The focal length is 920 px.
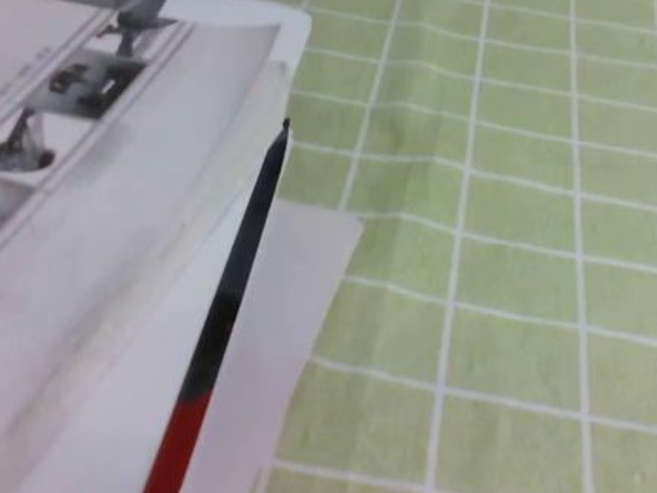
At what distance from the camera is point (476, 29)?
1.736ft

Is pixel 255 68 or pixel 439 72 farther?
pixel 439 72

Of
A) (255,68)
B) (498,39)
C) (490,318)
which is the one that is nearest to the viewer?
(255,68)

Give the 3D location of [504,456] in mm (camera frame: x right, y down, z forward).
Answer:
(61, 73, 322)

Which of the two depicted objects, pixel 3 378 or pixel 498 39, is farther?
pixel 498 39

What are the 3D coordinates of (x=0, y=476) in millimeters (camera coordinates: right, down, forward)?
(-55, 39, 163)

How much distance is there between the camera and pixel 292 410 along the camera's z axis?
330mm

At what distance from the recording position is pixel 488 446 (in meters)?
0.326

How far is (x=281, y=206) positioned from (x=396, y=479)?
141 mm

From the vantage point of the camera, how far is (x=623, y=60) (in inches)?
20.42

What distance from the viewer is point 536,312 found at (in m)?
0.374

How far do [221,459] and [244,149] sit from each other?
0.406 feet

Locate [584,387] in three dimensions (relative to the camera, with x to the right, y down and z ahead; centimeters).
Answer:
(9.6, 5.3, 34.7)

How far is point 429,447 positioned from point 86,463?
0.562 ft

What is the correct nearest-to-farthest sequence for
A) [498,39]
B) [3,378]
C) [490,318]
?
[3,378] → [490,318] → [498,39]

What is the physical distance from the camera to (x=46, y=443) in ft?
0.563

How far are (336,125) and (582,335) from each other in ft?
0.533

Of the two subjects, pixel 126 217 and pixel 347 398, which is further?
pixel 347 398

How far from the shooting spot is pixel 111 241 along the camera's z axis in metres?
0.196

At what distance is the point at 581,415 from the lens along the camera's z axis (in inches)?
13.27

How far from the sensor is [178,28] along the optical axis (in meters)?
0.260

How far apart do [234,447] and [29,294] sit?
0.480ft

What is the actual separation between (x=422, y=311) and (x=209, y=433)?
0.330 feet
